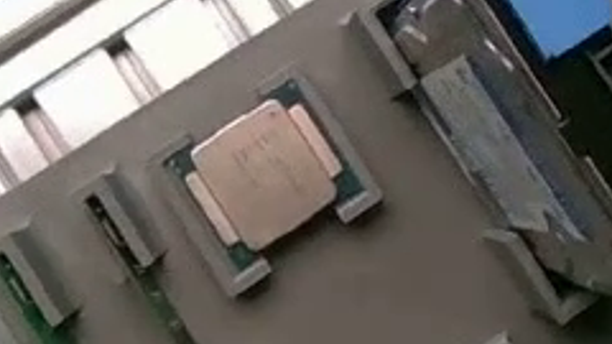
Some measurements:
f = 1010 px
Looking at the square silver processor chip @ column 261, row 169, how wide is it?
About 3.8 cm across.

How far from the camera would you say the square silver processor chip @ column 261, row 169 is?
The square silver processor chip @ column 261, row 169 sits about 35.4 cm away.

